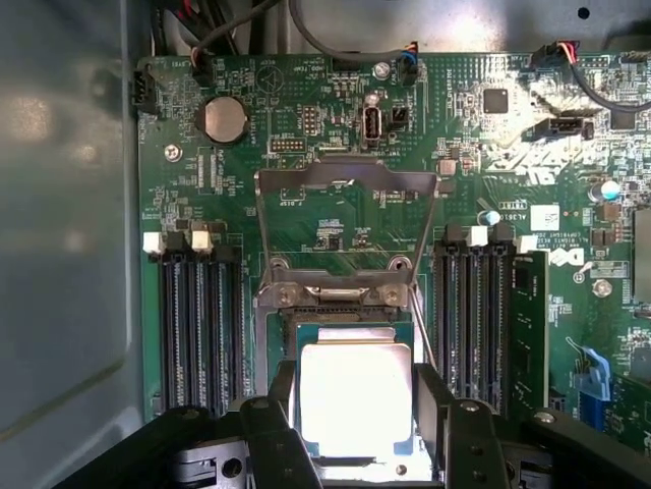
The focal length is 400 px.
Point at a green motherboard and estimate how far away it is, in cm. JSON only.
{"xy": [527, 158], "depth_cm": 18.1}
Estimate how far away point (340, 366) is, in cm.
13.5
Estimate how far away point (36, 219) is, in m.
0.120
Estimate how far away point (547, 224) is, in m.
0.182
